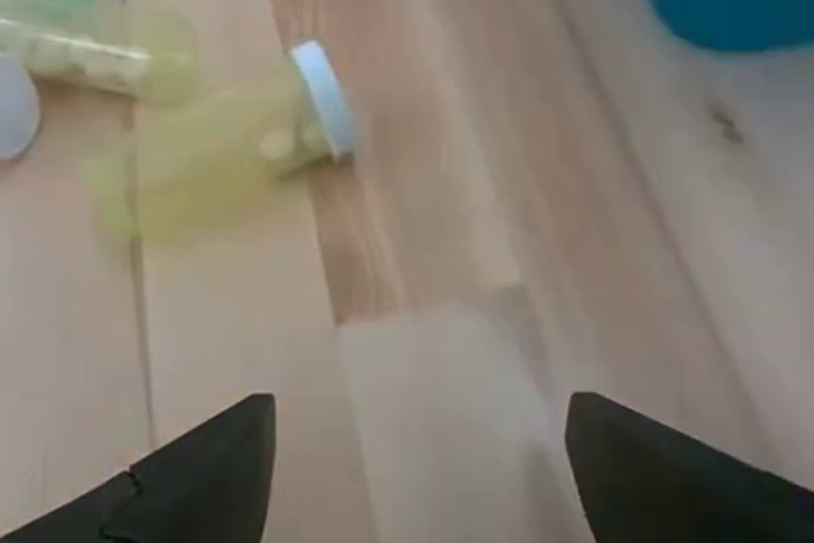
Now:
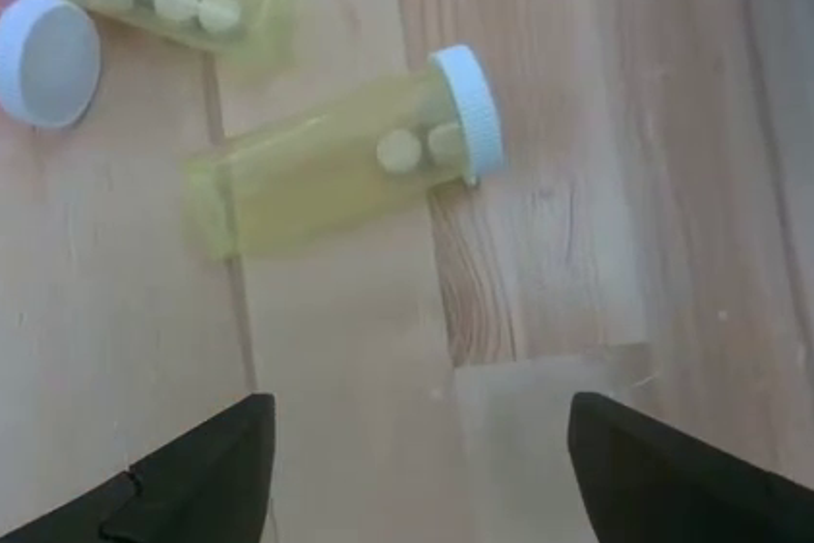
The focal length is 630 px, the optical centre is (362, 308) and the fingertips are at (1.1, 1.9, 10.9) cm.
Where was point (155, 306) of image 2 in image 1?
[64, 291]
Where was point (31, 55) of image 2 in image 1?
out of view
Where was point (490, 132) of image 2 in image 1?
[340, 112]
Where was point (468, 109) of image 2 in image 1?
[321, 93]
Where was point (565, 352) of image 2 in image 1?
[445, 302]
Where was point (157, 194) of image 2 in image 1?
[77, 202]
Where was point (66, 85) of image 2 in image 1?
[5, 123]
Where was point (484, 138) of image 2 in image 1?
[335, 115]
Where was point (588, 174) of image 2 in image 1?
[449, 151]
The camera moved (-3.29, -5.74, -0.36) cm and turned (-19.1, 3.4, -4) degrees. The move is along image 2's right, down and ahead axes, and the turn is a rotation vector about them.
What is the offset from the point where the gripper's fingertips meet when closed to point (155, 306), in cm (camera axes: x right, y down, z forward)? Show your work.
Same point in image 1: (64, 291)
Lens distortion: small
Without the rotation = (64, 291) rotated by (19.1, -3.4, 4) degrees = (2, 41)
Disparity in y = 41 - 306 = -265 px
Pixels from centre = 41 - 308 = -267 px
Depth = (focal length * move down - pixels from centre * move ahead) / disparity = (630 * (-5.74) - (-267) * (-0.36)) / (-265) = (-3616.2 - 96.12) / (-265) = -3712.32 / (-265) = 14.0 cm
Right of the camera = (x - centre x) * depth / focal length = (155 - 362) * 14.0 / 630 = -4.6 cm
Down from the camera = (y - centre y) * depth / focal length = (306 - 308) * 14.0 / 630 = 0.0 cm
From the fingertips = (right, down, depth) - fingertips = (-4.6, 0.0, 14.0) - (1.1, 1.9, 10.9) = (-5.7, -1.9, 3.1) cm
Between the fingers? no
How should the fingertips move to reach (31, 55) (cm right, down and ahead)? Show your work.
Same point in image 1: out of view, so can't triangulate
Depth by eye ~ 12.3 cm
Right of the camera = (x - centre x) * depth / focal length = (31 - 362) * 12.3 / 630 = -6.5 cm
Down from the camera = (y - centre y) * depth / focal length = (55 - 308) * 12.3 / 630 = -4.9 cm
From the fingertips = (right, down, depth) - fingertips = (-6.5, -4.9, 12.3) - (1.1, 1.9, 10.9) = (-7.6, -6.8, 1.4) cm
Between the fingers? no
